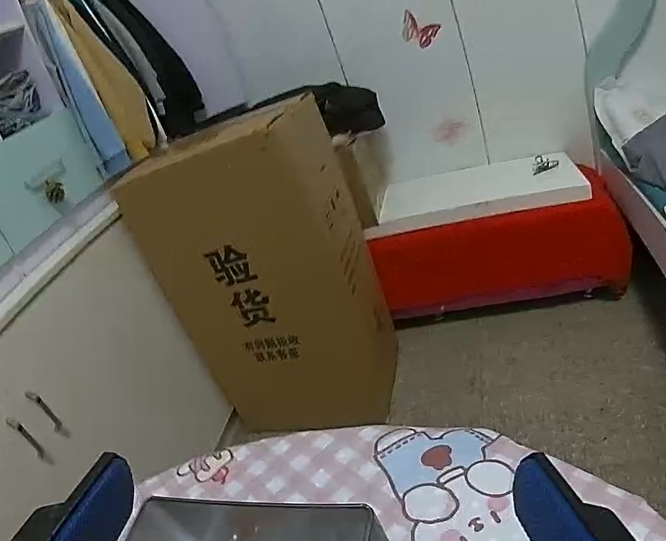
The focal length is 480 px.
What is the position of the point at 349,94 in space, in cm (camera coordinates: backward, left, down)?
(-128.5, -4.8, -49.9)

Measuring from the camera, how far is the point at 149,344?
3.550ft

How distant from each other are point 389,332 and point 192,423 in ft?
2.02

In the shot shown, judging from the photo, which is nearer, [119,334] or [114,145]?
[119,334]

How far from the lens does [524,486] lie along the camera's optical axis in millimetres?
97

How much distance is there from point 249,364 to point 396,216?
1.977 feet

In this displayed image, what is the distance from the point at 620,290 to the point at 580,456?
62.1cm

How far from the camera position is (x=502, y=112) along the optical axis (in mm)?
1427

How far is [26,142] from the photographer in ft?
3.00

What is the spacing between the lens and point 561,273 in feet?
4.23

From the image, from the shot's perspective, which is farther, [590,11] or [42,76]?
[590,11]

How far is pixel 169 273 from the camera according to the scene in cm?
110.2

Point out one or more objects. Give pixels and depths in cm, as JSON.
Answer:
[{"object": "tall cardboard box", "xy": [262, 270], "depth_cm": 105.4}, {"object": "red bench", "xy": [501, 255], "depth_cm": 129.6}]

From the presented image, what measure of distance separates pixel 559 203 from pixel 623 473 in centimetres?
73.8

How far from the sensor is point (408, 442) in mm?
302

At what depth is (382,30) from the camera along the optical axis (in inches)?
53.73

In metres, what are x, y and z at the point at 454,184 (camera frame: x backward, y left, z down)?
(-1.458, -0.381, -0.276)
